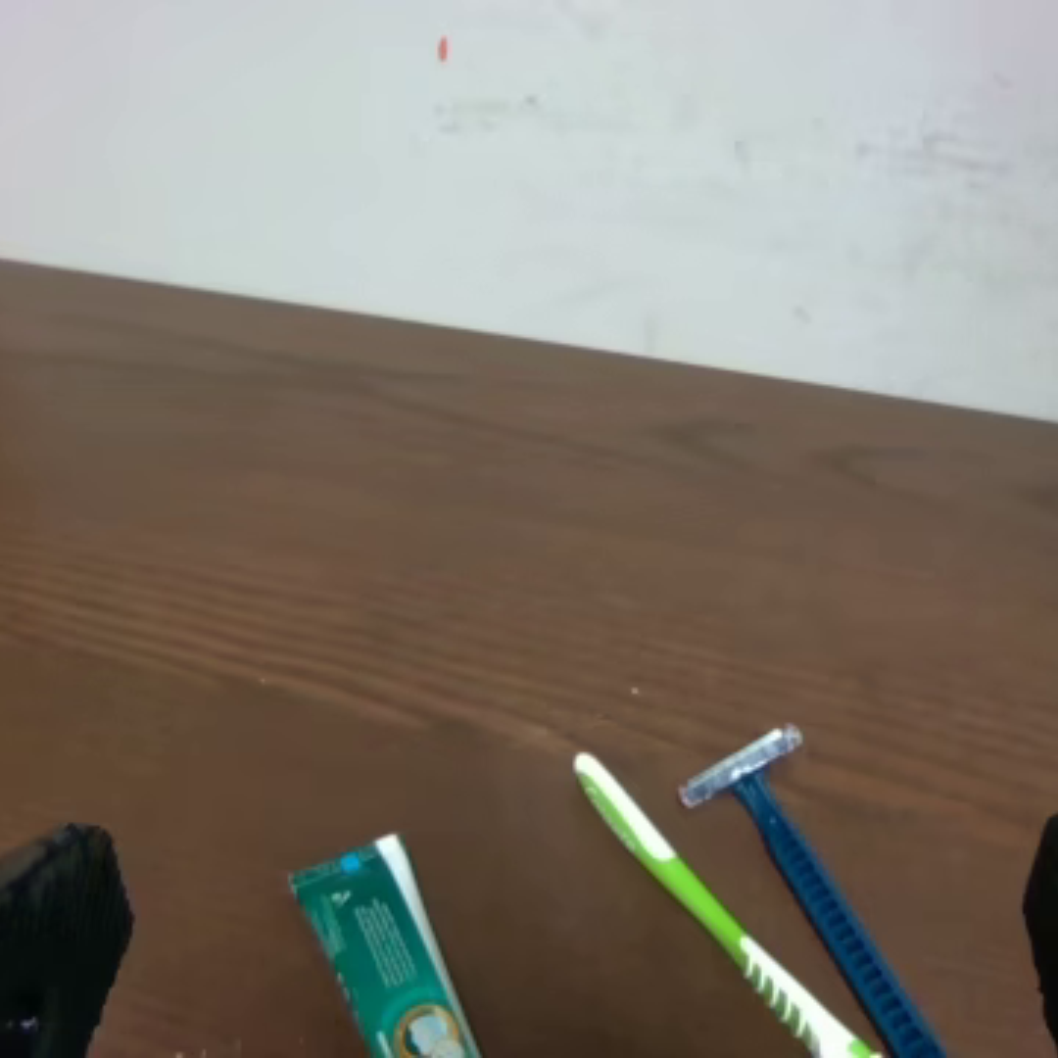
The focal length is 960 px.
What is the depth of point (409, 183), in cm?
58.3
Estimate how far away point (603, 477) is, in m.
0.485
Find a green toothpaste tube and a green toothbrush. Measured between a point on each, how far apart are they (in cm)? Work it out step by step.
Green toothpaste tube: pixel (360, 897), depth ≈ 26.3 cm
Green toothbrush: pixel (803, 1015), depth ≈ 24.5 cm
Difference across the image ≈ 12.0 cm
Depth difference = 26.3 − 24.5 = 1.8 cm
Total distance = √(difference across the image² + depth difference²) = √(12.0² + 1.8²) = 12.1 cm
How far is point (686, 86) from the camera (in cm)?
52.4
